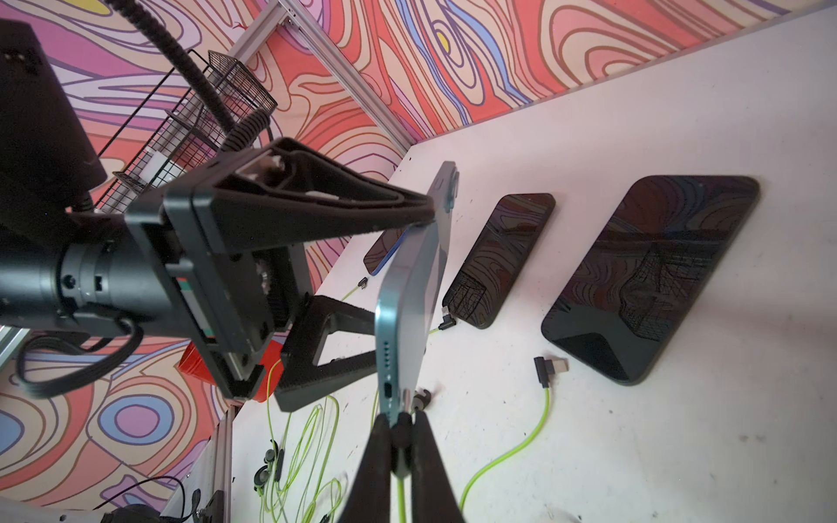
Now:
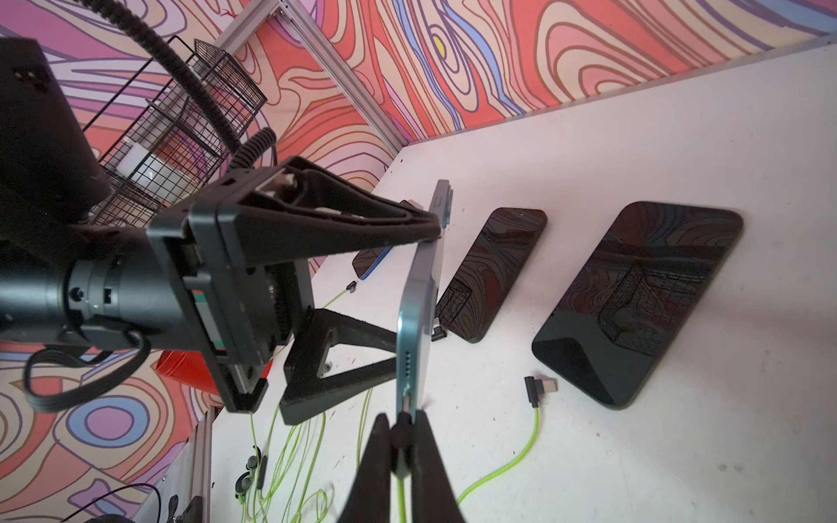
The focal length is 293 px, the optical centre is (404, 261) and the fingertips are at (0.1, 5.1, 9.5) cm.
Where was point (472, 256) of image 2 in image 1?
[483, 250]
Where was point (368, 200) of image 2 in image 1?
[359, 182]
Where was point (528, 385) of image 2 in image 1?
[538, 365]
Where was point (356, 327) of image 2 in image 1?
[354, 314]
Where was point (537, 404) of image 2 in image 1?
[547, 384]
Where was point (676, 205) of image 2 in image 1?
[687, 176]
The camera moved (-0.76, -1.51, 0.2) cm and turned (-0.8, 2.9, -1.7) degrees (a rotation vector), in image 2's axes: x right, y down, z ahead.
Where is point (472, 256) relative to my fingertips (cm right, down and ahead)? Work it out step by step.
Match in image 1: (483, 250)
Lens distortion: small, but non-square pixels can throw off triangulation
Depth by eye ≈ 34.3 cm
Right of the camera = (x − centre x) × depth / focal length = (472 − 404) × 34.3 / 293 = 8.0 cm
Down from the camera = (y − centre y) × depth / focal length = (256 − 261) × 34.3 / 293 = -0.6 cm
Offset = (right, down, depth) − fingertips = (8.0, -0.6, 34.3) − (0.1, 5.1, 9.5) = (7.9, -5.7, 24.8) cm
Between the fingers? no
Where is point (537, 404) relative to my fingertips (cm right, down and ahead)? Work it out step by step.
Match in image 1: (547, 384)
Lens distortion: small, but non-square pixels can throw off triangulation
Depth by eye ≈ 21.5 cm
Right of the camera ≈ 9.8 cm
Down from the camera ≈ 9.8 cm
Offset = (right, down, depth) − fingertips = (9.8, 9.8, 21.5) − (0.1, 5.1, 9.5) = (9.7, 4.7, 12.0) cm
Between the fingers? no
